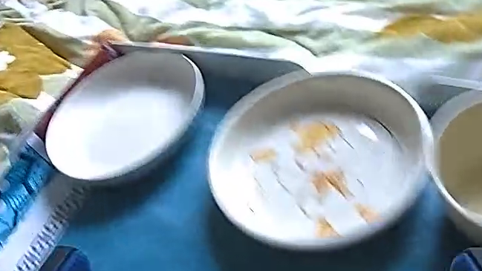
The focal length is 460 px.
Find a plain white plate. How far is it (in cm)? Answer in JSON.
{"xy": [136, 108], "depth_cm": 49.7}
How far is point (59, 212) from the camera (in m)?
0.415
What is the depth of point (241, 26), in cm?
91.4
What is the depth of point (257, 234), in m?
0.310
